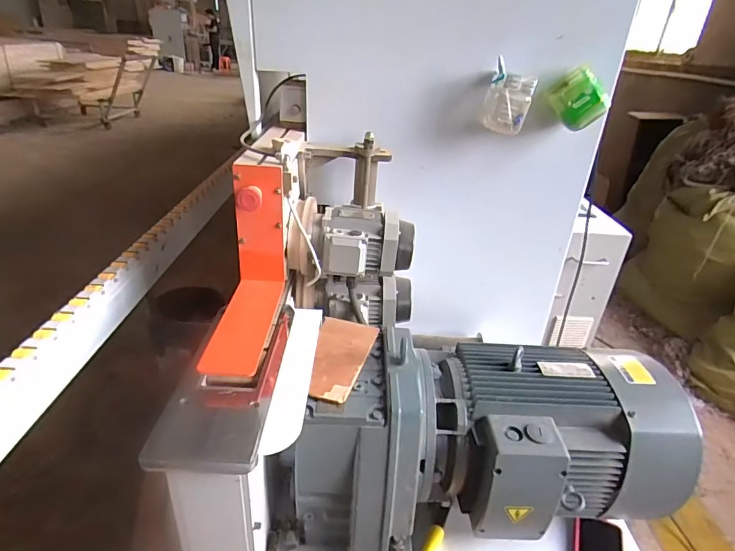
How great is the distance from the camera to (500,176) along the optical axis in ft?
3.795

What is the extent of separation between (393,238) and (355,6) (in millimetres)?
477

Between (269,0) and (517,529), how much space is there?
3.322 feet

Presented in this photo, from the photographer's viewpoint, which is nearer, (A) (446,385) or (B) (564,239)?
(A) (446,385)

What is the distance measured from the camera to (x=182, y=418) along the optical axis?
1.864ft

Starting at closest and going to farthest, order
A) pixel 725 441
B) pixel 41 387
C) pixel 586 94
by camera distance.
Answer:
pixel 41 387 → pixel 586 94 → pixel 725 441

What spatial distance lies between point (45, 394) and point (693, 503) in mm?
1815

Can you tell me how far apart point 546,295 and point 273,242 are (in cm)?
77.9

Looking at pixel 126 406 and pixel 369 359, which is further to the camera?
pixel 126 406

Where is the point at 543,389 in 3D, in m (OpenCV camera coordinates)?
(0.275, 0.177, 0.701)

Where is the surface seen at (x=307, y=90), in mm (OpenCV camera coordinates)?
(-126, -390, 949)

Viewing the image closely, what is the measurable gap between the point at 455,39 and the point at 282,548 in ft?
3.244

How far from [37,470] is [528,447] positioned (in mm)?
1671

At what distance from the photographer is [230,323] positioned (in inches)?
27.81

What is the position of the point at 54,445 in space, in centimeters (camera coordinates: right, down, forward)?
(-112.4, 61.2, 161.7)

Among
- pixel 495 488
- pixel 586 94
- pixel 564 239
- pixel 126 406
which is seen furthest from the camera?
pixel 126 406

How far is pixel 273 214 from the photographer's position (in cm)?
77.2

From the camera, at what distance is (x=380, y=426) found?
62.5cm

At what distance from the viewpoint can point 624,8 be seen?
0.833m

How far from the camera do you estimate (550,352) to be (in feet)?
2.596

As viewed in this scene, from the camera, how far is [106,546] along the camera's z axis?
3.978 ft

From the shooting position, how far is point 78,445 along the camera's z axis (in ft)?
5.387

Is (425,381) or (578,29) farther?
(578,29)
